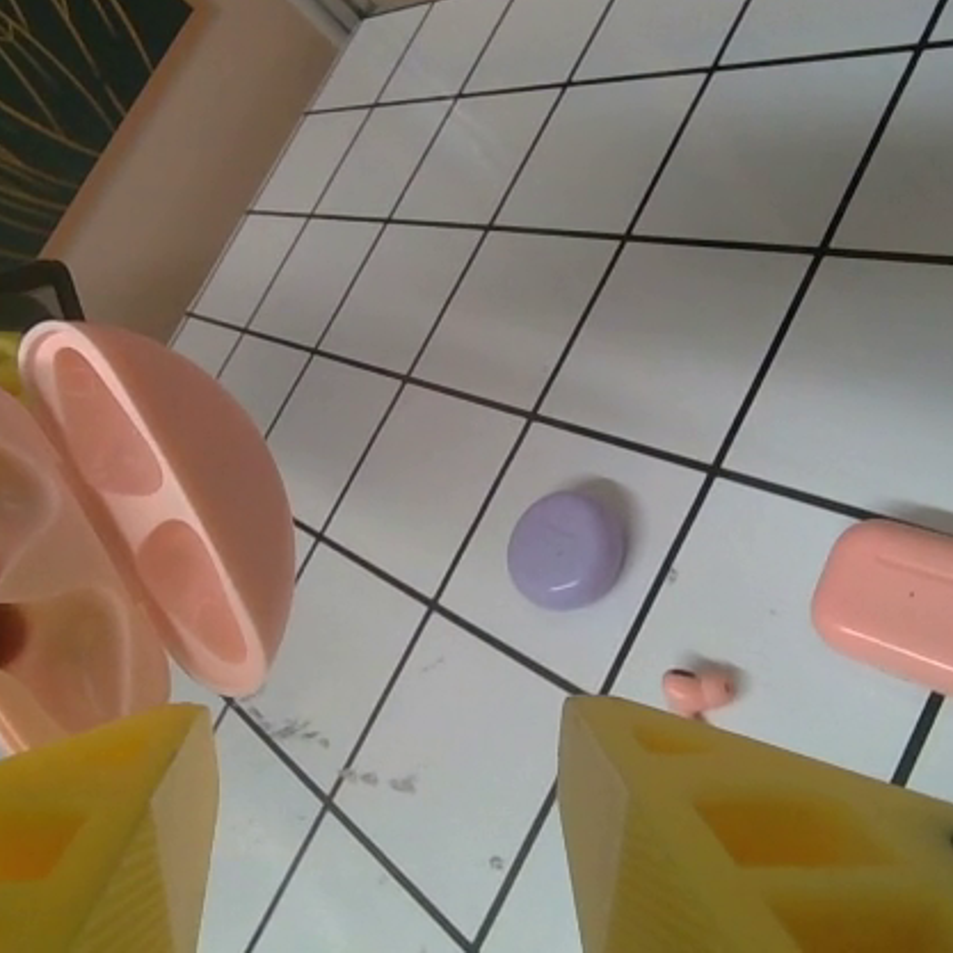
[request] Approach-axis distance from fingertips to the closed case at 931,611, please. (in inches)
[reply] Around 5 inches forward.
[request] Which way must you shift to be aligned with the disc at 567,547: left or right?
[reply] Right, judging by the image.
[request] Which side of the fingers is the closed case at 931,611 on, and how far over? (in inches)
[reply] Probably 6 inches to the right.
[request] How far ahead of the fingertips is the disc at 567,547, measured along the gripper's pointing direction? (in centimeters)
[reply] Estimated 23 centimeters.
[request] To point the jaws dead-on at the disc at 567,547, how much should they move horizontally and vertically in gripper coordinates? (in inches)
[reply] The gripper should go 3 inches to the right and 5 inches down.
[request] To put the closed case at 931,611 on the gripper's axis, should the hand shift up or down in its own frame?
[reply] It's down.
